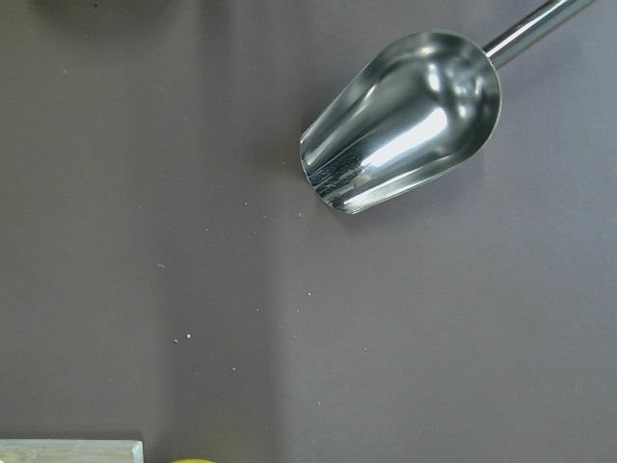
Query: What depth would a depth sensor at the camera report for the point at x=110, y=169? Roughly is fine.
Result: 36 cm
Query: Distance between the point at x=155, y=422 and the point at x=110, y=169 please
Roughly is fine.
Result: 21 cm
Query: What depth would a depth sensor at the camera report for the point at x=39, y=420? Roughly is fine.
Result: 36 cm
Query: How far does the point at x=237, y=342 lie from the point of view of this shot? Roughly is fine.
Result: 36 cm
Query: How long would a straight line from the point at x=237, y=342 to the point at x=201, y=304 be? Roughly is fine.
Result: 4 cm
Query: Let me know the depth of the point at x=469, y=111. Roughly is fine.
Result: 31 cm
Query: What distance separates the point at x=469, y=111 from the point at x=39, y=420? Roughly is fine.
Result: 41 cm
